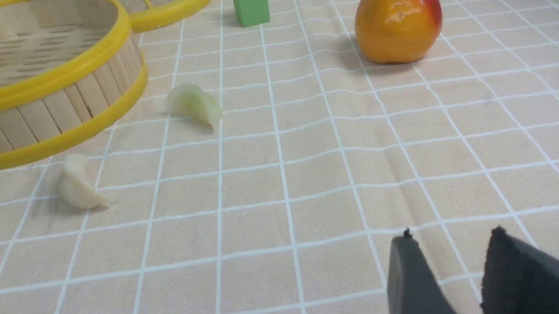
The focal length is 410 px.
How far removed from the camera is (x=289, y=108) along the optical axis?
0.376 metres

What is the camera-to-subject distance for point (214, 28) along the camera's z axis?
0.512 m

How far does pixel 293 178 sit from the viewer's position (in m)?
0.310

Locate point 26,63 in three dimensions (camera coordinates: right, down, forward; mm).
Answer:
(-257, -95, 431)

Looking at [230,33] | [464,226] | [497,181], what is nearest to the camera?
[464,226]

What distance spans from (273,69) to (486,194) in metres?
0.240

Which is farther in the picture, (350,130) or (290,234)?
(350,130)

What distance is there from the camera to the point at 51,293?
258 millimetres

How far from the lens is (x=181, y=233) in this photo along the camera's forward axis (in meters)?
0.282

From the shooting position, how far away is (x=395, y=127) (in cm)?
34.1

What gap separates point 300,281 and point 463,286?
9.2 centimetres

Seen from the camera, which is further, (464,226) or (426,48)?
(426,48)

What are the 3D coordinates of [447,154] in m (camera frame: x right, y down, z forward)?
(0.126, -0.002, 0.311)

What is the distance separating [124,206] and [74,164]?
0.050 meters

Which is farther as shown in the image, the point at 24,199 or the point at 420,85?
the point at 420,85

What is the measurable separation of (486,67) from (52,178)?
39.5cm

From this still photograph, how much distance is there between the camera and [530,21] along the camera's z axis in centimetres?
44.9

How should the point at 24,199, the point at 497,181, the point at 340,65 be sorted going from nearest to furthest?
the point at 497,181 → the point at 24,199 → the point at 340,65

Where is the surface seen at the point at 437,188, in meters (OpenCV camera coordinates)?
(0.110, 0.022, 0.287)

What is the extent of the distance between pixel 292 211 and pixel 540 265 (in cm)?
20.2

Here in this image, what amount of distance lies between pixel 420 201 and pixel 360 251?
59 millimetres

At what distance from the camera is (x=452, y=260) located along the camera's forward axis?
24.4 cm

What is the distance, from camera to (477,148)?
312 millimetres
